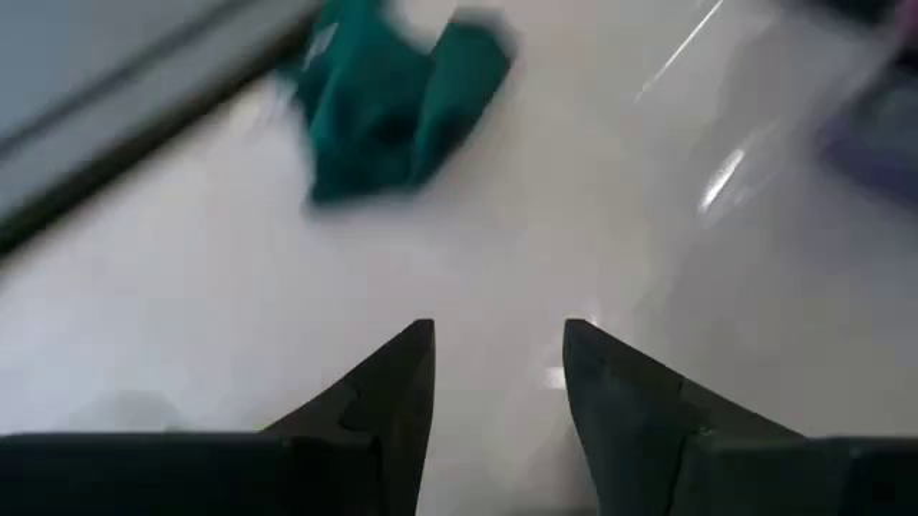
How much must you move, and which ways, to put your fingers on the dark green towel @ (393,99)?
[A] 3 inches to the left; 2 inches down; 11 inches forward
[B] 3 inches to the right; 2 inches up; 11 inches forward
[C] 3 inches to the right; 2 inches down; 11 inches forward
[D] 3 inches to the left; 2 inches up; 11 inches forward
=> D
